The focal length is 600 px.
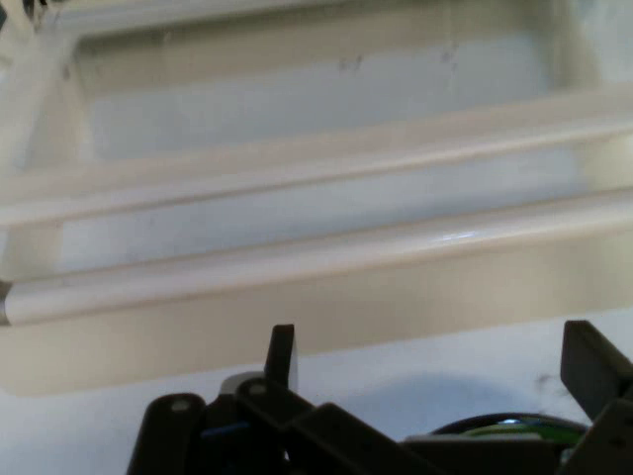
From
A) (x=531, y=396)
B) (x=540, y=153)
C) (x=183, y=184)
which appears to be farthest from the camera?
(x=540, y=153)

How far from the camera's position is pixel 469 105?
413 millimetres

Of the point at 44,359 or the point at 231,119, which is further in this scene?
the point at 231,119

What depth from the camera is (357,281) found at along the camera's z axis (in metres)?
0.354

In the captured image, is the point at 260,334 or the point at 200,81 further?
the point at 200,81

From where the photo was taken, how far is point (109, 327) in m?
0.353

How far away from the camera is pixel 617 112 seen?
235 millimetres

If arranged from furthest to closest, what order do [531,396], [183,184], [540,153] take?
[540,153] → [531,396] → [183,184]

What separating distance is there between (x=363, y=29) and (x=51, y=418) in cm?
34.0

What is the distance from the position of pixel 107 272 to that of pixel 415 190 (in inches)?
7.94

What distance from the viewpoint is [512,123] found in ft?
0.781

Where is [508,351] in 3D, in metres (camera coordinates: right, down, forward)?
(0.103, 0.062, 0.325)

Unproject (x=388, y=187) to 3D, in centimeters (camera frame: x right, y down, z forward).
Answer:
(4.6, -3.2, 38.8)

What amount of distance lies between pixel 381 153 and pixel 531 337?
6.06 inches

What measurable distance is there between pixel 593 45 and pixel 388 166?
0.242m

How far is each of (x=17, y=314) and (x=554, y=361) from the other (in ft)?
0.864

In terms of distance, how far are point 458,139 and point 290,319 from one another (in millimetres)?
156

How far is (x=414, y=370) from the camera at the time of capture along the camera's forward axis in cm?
32.4

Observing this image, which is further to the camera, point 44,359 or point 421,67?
point 421,67

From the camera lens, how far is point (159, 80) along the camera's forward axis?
1.478 feet

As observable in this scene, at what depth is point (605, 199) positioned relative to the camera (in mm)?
253

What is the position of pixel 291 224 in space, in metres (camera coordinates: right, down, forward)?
(-0.017, -0.008, 0.380)

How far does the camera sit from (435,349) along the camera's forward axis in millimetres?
329
